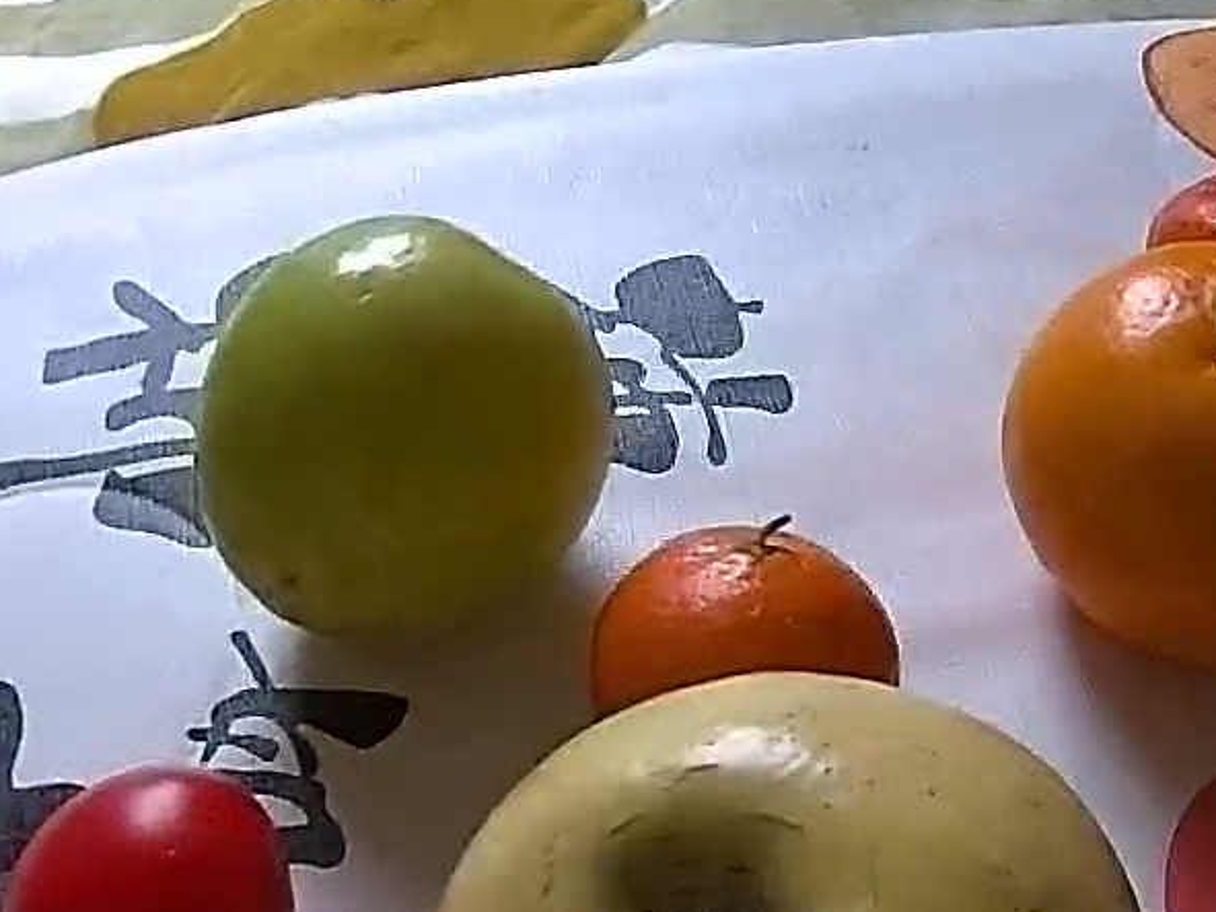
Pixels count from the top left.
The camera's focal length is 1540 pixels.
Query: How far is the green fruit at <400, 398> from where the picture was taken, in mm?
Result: 181 mm.
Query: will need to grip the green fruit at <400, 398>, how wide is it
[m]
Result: 0.053 m.
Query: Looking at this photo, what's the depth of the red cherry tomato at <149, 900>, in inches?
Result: 6.3 in.
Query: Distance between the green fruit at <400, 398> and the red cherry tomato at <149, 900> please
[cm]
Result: 6.7 cm.
